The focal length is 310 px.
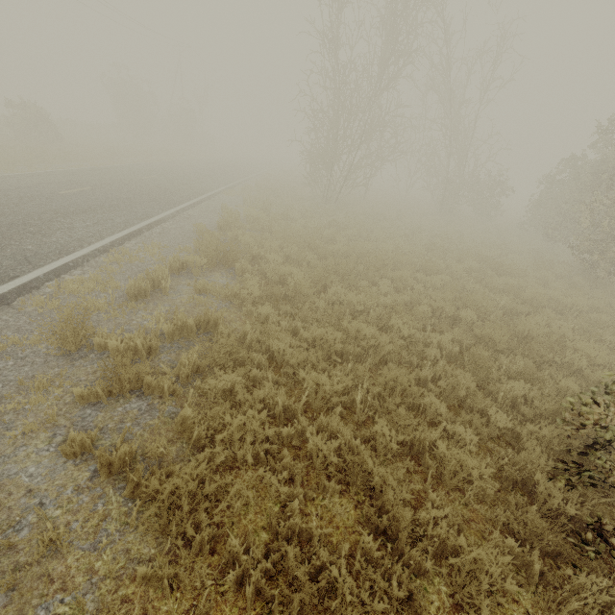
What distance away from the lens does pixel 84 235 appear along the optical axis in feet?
26.1

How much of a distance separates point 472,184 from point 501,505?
23169 mm

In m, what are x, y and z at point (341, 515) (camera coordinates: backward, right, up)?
(-3.20, 0.36, -2.17)

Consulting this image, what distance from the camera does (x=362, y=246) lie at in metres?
11.4

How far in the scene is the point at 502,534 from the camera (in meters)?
3.33

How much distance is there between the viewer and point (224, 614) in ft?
7.97

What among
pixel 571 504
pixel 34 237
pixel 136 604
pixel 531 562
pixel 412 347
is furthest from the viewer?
pixel 34 237

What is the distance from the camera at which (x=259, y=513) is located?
312cm

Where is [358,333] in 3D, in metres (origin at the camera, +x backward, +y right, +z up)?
(-5.86, 0.98, -0.50)

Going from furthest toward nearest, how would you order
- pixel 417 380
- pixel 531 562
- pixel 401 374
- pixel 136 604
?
pixel 417 380 → pixel 401 374 → pixel 531 562 → pixel 136 604

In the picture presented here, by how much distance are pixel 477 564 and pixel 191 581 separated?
2424 millimetres

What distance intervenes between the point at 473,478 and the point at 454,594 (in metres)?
1.04

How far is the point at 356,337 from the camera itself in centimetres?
593

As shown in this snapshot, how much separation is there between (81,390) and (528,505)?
5.41m

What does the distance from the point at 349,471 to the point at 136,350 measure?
3.37 metres

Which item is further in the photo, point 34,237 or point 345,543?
point 34,237

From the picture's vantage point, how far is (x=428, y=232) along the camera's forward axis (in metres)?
17.3

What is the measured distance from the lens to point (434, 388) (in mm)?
4945

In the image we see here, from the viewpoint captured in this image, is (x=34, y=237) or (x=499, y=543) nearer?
(x=499, y=543)

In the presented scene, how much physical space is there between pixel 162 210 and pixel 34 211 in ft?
12.3

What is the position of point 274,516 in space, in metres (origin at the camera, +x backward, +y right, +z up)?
(-2.85, -0.31, -1.94)

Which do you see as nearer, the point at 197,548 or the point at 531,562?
the point at 197,548

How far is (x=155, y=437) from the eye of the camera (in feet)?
10.9
